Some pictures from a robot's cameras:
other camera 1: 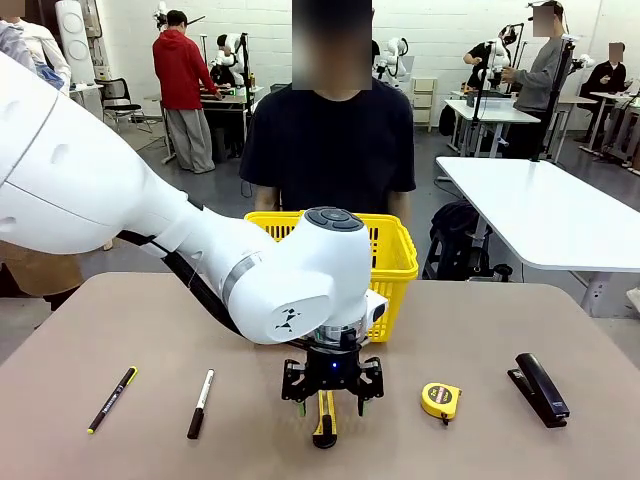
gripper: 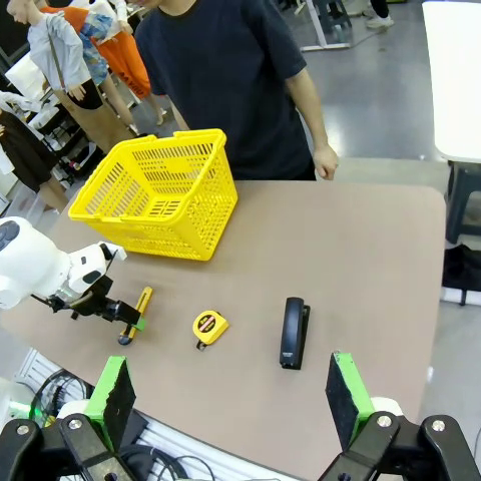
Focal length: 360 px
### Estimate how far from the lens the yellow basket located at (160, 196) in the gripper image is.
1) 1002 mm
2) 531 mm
1)

